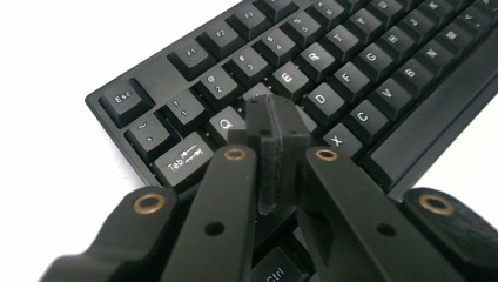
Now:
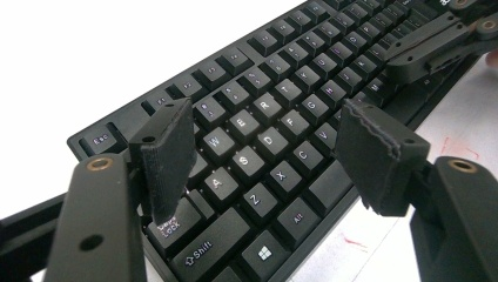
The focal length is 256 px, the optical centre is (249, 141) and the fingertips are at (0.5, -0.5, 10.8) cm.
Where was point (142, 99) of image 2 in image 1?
[168, 50]
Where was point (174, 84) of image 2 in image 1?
[205, 32]
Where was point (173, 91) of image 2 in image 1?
[204, 40]
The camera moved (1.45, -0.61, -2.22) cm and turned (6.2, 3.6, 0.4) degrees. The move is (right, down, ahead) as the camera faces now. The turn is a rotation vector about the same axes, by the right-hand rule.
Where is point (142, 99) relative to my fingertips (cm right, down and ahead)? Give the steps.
In image 1: (168, 50)
Lens distortion: small
Without the rotation = (168, 50) rotated by (-6.2, -3.6, -0.4) degrees = (152, 79)
Shift in y = 79 - 99 = -20 px
Pixels from centre = 79 - 141 = -62 px
Depth = (focal length · move down - pixels from centre · move ahead) / shift = (256 · (-0.61) - (-62) · (-2.22)) / (-20) = (-156.16 - 137.64) / (-20) = -293.8 / (-20) = 14.7 cm
Right of the camera = (x - centre x) · depth / focal length = (142 - 249) · 14.7 / 256 = -6.1 cm
Down from the camera = (y - centre y) · depth / focal length = (99 - 141) · 14.7 / 256 = -2.4 cm
From the fingertips = (right, down, depth) - fingertips = (-6.1, -2.4, 14.7) - (0.5, -0.5, 10.8) = (-6.6, -1.9, 3.9) cm
Between the fingers? no
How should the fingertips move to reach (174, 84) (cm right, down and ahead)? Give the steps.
In image 1: (205, 32)
Lens distortion: small
Without the rotation = (205, 32) rotated by (-6.2, -3.6, -0.4) degrees = (190, 63)
Shift in y = 63 - 84 = -21 px
Pixels from centre = 63 - 141 = -78 px
Depth = (focal length · move down - pixels from centre · move ahead) / shift = (256 · (-0.61) - (-78) · (-2.22)) / (-21) = (-156.16 - 173.16) / (-21) = -329.32 / (-21) = 15.7 cm
Right of the camera = (x - centre x) · depth / focal length = (174 - 249) · 15.7 / 256 = -4.6 cm
Down from the camera = (y - centre y) · depth / focal length = (84 - 141) · 15.7 / 256 = -3.5 cm
From the fingertips = (right, down, depth) - fingertips = (-4.6, -3.5, 15.7) - (0.5, -0.5, 10.8) = (-5.1, -3.0, 4.9) cm
Between the fingers? no
